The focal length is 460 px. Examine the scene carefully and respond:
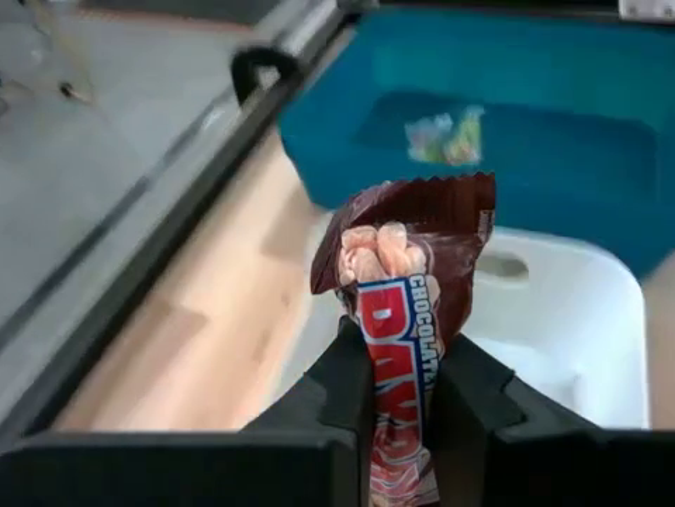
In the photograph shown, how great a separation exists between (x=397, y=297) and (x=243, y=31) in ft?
9.268

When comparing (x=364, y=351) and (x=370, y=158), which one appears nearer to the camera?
(x=364, y=351)

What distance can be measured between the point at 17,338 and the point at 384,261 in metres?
1.661

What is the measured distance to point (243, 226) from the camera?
33.8 centimetres

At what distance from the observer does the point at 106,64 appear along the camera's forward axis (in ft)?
8.275

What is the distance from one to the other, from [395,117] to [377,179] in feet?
0.452

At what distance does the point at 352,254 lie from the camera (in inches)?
3.31

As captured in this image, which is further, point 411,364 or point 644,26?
point 644,26

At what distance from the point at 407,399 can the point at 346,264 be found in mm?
27

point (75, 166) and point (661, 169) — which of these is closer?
point (661, 169)

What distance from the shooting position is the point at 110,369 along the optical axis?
0.274 metres

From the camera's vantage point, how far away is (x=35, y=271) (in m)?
1.576

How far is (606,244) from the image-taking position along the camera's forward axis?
0.807 feet

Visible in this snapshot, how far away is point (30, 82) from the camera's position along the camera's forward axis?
249.0cm

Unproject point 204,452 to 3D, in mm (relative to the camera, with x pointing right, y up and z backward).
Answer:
(-10, -15, -35)

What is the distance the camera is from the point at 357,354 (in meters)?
0.084

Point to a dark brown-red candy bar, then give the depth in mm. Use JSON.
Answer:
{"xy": [412, 247], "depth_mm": 81}

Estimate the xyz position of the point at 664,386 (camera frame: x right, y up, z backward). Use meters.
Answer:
(0.167, -0.068, -0.224)

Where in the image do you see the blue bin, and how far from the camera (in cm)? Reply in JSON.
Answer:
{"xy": [532, 127], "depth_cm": 36.6}
